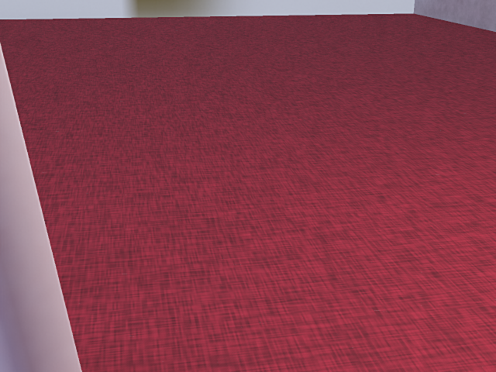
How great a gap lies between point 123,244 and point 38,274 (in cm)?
77.0

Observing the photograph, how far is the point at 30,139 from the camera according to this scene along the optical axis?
1.725 meters

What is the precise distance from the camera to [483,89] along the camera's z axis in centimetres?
235.7

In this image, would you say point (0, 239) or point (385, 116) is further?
point (385, 116)

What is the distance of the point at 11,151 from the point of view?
336 millimetres

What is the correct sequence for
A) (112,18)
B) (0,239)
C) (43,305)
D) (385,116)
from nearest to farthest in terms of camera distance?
1. (0,239)
2. (43,305)
3. (385,116)
4. (112,18)

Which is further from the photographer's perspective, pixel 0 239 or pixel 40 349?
pixel 40 349

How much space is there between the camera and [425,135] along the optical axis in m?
1.777

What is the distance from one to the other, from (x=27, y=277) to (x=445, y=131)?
1.628m

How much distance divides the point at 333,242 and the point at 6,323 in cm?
82.8

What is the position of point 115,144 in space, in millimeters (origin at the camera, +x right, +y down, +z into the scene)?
(-346, -108, 1681)

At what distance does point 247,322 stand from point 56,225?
0.484 meters

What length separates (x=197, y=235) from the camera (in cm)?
115.0

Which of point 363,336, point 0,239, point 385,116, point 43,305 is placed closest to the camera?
point 0,239

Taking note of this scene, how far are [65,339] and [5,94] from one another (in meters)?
0.144

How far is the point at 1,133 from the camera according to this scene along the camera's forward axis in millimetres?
329

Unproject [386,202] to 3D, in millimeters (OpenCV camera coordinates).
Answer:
(281, 34, 1304)

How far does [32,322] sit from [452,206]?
3.519 feet

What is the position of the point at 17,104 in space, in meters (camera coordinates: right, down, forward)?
(-0.756, -0.268, 2.107)

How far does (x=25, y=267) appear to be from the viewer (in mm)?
347

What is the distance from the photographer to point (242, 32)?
12.786 feet

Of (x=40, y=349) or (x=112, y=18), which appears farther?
(x=112, y=18)

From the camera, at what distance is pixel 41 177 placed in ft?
4.727
